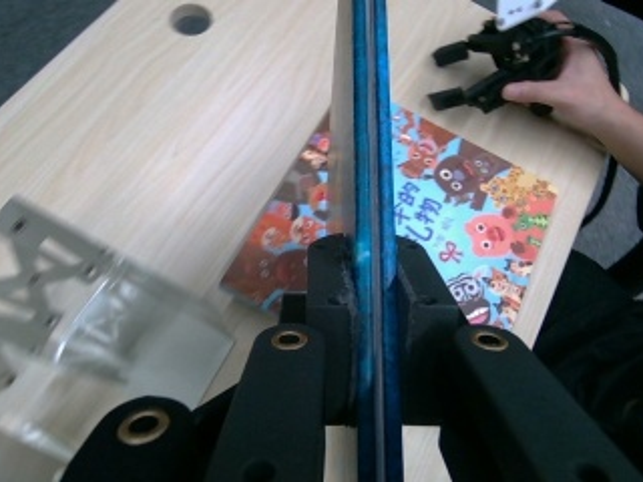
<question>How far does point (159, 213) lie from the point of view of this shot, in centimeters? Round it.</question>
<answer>44</answer>
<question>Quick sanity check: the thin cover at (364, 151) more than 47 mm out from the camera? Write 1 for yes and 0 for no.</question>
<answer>1</answer>
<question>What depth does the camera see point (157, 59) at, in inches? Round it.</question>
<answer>20</answer>
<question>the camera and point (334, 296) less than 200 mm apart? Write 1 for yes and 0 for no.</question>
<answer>1</answer>
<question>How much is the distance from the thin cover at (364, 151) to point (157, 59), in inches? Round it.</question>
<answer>19</answer>
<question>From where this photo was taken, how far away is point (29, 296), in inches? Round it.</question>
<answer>12</answer>
